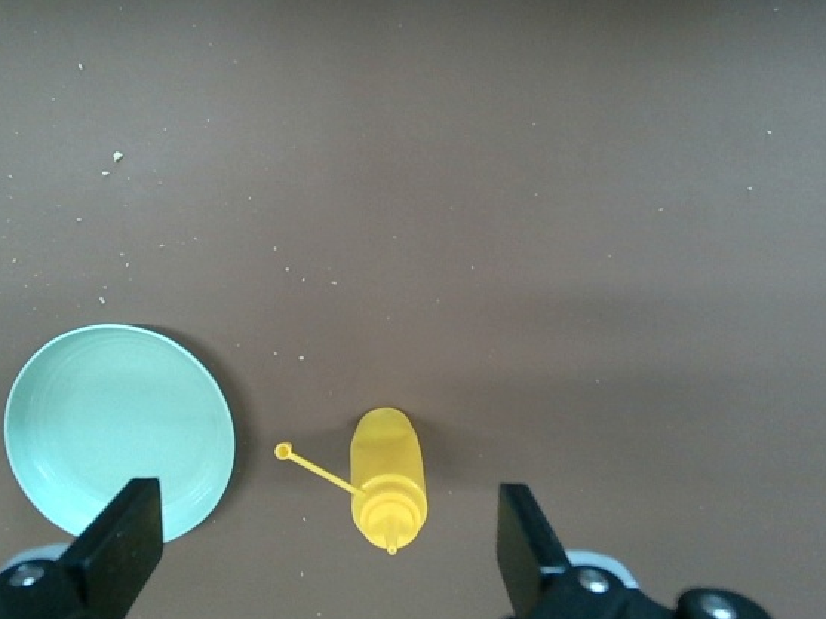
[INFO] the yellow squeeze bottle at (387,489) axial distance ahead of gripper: 17.7 cm
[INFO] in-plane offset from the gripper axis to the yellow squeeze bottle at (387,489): right by 2.2 cm and down by 8.6 cm
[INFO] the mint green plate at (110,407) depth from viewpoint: 50.2 cm
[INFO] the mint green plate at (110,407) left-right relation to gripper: left
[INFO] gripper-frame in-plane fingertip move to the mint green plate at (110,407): left by 21.7 cm and down by 8.7 cm
